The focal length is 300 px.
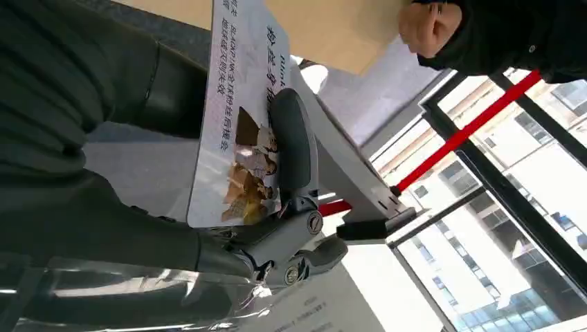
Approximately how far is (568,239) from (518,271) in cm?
55.7

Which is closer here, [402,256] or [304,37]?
[304,37]

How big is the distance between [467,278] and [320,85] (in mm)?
2799

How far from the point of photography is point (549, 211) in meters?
2.71

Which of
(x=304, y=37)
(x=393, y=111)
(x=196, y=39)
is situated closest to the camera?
(x=304, y=37)

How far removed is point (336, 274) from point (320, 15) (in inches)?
114.80

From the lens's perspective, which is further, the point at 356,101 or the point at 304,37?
the point at 356,101

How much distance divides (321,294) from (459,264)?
159.9cm

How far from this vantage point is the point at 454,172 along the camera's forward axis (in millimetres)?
3338

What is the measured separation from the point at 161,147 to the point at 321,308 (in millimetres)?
2440

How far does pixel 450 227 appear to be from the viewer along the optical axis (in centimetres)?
337.6

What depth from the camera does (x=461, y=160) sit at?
3242 millimetres

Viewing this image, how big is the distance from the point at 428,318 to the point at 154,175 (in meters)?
3.22

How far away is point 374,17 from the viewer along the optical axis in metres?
0.49

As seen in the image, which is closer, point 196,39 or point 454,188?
point 196,39

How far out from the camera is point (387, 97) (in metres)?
2.77

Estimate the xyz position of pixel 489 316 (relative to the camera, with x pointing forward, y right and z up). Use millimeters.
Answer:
(3157, 2077, -1580)

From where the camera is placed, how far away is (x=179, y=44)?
3.843 feet

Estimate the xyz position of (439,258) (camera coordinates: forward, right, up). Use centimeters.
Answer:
(347.8, 169.4, -105.1)

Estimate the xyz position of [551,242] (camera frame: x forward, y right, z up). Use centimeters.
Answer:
(262.6, 227.9, -65.6)

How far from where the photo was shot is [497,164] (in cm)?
300.1

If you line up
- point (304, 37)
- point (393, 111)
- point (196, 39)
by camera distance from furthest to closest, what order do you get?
1. point (393, 111)
2. point (196, 39)
3. point (304, 37)

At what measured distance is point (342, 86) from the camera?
2.17 metres
